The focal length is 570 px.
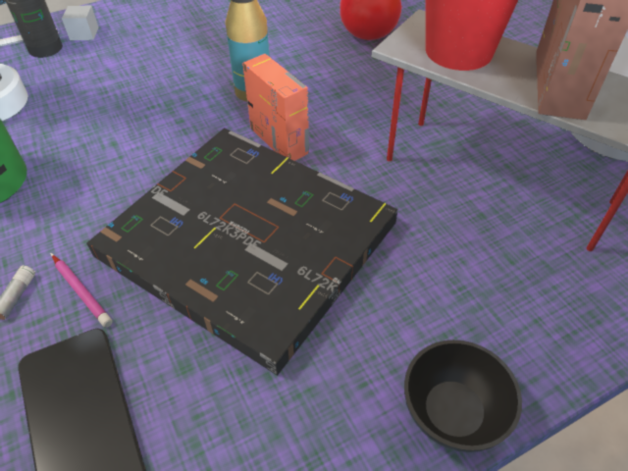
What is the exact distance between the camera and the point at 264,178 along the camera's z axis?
57.5 cm

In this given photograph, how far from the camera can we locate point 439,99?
691 mm

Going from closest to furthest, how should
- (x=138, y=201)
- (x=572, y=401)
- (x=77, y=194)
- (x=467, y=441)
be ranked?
(x=467, y=441) < (x=572, y=401) < (x=138, y=201) < (x=77, y=194)

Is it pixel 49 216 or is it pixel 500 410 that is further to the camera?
pixel 49 216

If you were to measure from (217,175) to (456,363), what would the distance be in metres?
0.297

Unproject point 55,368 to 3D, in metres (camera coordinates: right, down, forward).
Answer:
(-0.209, 0.108, 0.457)

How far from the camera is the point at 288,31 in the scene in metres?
0.791

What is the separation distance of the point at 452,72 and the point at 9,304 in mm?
442

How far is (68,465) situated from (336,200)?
318 mm

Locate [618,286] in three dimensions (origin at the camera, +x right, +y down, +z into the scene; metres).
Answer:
(0.277, 0.046, 0.514)

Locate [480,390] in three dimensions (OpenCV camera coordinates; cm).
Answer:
(13.1, 12.1, 44.4)

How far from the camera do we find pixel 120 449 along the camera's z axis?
41.5cm

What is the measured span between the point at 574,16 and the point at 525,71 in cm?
10.6

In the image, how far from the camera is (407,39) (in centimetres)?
53.9

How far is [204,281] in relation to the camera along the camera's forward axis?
19.44 inches

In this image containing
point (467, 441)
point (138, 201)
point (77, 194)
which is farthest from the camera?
point (77, 194)

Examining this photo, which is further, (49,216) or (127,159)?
(127,159)

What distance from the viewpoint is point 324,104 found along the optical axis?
68.6cm

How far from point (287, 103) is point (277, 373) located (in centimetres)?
26.3

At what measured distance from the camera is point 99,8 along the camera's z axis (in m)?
0.836

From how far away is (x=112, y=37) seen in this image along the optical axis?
78.5 centimetres

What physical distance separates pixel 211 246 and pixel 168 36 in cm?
40.6

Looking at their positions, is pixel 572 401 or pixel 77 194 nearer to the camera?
pixel 572 401
